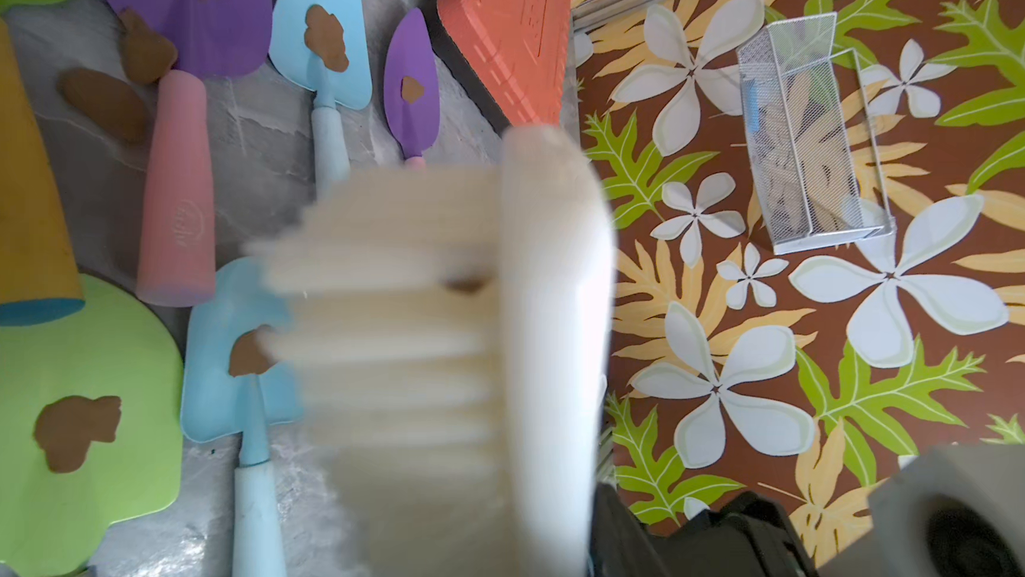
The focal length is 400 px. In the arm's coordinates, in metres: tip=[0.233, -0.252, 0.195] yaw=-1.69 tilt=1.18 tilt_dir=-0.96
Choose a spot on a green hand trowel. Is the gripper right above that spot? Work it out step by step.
Green hand trowel: at (65, 432)
Going straight down, the gripper lands at: (175, 444)
Gap right in the picture ≈ -0.034 m
Gap up in the picture ≈ 0.009 m
Picture right, in the arm's axes = (cos(yaw), sin(yaw)) = (cos(-1.69), sin(-1.69)) = (-0.119, -0.993)
Picture up, in the arm's axes = (-sin(yaw), cos(yaw)) = (0.993, -0.119)
Move = gap right × picture right + gap up × picture up = -0.034 × (-0.119, -0.993) + 0.009 × (0.993, -0.119) = (0.013, 0.033) m
Goal = tip + move = (0.233, -0.252) + (0.013, 0.033) = (0.246, -0.219) m
Distance to move = √(0.013² + 0.033²) = 0.035 m
Lined up (within 0.02 m)? 0.035 ≥ 0.02, so no
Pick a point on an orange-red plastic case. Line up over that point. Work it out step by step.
Orange-red plastic case: at (499, 16)
Going straight down, the gripper lands at: (175, 444)
Gap right in the picture ≈ 0.174 m
Gap up in the picture ≈ 0.327 m
Picture right, in the arm's axes = (cos(yaw), sin(yaw)) = (cos(-1.69), sin(-1.69)) = (-0.119, -0.993)
Picture up, in the arm's axes = (-sin(yaw), cos(yaw)) = (0.993, -0.119)
Move = gap right × picture right + gap up × picture up = 0.174 × (-0.119, -0.993) + 0.327 × (0.993, -0.119) = (0.304, -0.212) m
Goal = tip + move = (0.233, -0.252) + (0.304, -0.212) = (0.537, -0.464) m
Distance to move = √(0.304² + (-0.212)²) = 0.371 m
Lined up to begin with (within 0.02 m)? 0.371 ≥ 0.02, so no
